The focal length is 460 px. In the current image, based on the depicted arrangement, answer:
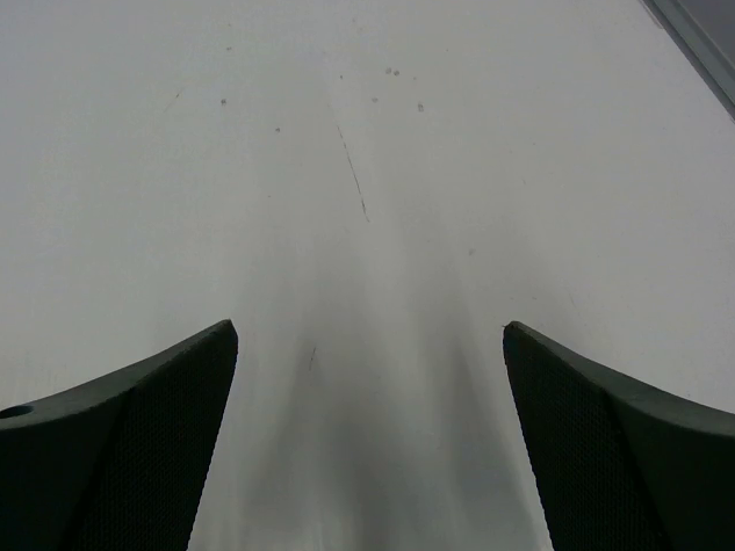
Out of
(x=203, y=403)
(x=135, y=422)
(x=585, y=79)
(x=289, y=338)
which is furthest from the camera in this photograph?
(x=585, y=79)

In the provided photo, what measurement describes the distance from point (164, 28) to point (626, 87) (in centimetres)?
29.5

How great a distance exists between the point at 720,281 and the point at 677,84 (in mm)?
129

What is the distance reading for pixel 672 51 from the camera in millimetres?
270

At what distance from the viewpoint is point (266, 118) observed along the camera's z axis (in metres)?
0.268

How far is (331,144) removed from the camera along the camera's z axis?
0.258m

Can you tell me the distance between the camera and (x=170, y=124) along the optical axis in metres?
0.268

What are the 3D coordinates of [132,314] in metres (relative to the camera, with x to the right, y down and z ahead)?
(-0.112, 0.019, 0.216)

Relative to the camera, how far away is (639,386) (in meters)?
0.093

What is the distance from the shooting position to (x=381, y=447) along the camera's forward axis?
0.627ft

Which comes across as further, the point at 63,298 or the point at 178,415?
the point at 63,298

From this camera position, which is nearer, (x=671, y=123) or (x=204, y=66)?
(x=671, y=123)

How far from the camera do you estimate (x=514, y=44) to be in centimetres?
28.3

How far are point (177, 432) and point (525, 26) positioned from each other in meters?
0.306

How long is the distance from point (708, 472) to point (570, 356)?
54 mm

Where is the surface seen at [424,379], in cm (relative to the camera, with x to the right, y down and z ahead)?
(2.5, 4.6, 19.8)

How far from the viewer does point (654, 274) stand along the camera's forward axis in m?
0.203

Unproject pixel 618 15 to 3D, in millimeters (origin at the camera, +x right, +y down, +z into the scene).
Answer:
(160, -166, 287)

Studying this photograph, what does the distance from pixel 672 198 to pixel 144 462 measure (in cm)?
24.8

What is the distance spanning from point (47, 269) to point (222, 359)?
0.153 metres

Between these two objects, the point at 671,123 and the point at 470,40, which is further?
the point at 470,40

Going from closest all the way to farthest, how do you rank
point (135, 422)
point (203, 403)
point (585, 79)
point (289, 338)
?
point (135, 422) → point (203, 403) → point (289, 338) → point (585, 79)

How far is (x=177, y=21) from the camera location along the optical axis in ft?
1.008
